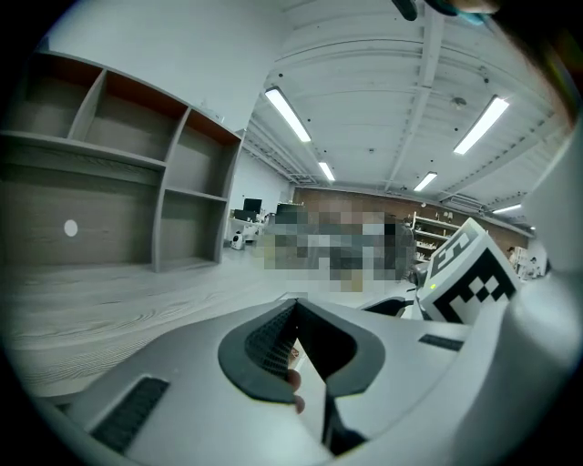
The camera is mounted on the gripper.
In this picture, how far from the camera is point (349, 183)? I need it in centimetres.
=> 436.3 centimetres.
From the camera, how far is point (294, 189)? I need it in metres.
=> 5.183 metres.
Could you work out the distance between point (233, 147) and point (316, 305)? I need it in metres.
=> 0.680 metres.
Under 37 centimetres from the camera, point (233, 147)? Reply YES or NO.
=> NO.
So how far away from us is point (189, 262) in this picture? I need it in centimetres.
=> 48.2 centimetres.
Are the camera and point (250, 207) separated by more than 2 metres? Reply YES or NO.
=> YES.
